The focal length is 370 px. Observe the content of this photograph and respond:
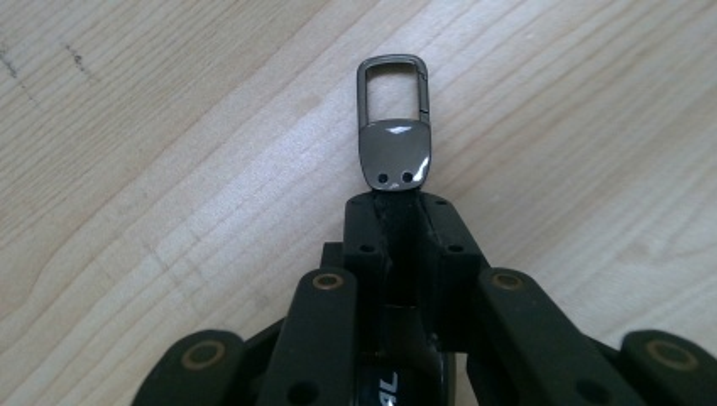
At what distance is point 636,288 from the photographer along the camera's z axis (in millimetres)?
120

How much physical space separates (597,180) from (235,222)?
119 mm

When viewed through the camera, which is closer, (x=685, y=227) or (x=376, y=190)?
(x=376, y=190)

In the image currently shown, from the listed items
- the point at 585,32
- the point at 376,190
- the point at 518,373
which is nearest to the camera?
the point at 518,373

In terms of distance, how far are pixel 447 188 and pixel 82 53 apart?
12.9 cm

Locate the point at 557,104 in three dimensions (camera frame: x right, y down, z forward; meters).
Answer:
(0.063, -0.031, 0.116)

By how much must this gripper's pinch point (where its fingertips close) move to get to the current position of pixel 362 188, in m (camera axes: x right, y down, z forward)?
(-0.008, -0.012, 0.008)

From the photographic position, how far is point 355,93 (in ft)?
0.388

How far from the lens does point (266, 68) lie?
0.119 metres

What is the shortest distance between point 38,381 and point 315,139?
135 mm

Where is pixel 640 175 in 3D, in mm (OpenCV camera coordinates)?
(90, -9, 116)

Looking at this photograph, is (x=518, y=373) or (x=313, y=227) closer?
(x=518, y=373)

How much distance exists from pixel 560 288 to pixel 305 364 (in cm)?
10.1

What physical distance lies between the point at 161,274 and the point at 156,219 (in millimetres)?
20

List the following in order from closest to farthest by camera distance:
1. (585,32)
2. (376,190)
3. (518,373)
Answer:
1. (518,373)
2. (376,190)
3. (585,32)

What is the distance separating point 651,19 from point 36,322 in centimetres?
23.0

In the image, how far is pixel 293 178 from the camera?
12.2 centimetres

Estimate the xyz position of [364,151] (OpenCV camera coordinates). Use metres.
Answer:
(0.001, -0.013, 0.092)

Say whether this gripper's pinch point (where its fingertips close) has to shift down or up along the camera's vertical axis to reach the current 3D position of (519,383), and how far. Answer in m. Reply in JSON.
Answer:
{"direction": "down", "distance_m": 0.020}

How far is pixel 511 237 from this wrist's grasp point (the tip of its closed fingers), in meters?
0.041

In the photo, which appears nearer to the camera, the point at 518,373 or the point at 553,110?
the point at 518,373

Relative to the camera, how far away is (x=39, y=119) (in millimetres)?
124

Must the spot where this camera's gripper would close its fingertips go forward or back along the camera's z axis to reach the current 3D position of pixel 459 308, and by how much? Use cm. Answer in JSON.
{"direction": "back", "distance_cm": 3.4}

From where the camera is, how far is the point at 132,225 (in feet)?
0.414

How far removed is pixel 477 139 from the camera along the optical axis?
118mm

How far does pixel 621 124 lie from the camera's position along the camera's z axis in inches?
4.53

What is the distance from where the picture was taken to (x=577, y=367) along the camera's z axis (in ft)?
0.170
